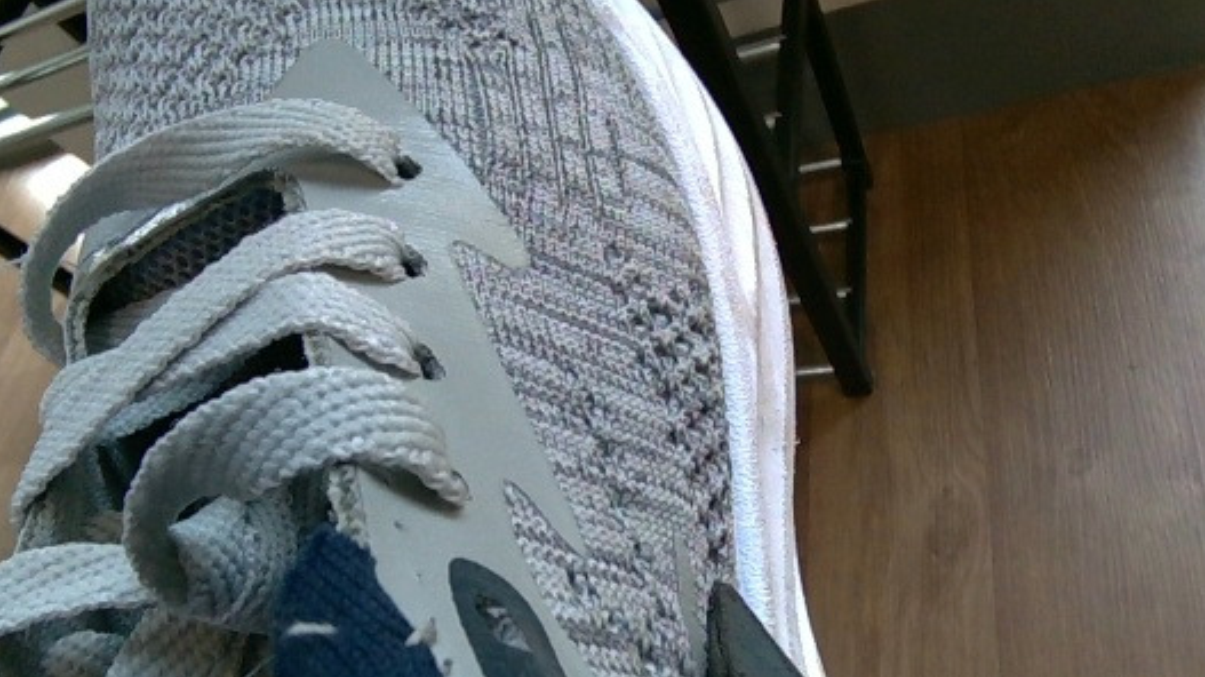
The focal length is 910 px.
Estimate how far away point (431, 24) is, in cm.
11.7
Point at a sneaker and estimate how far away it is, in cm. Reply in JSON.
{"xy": [337, 639], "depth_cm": 6.0}
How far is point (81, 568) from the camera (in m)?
0.082
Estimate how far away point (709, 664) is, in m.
0.080
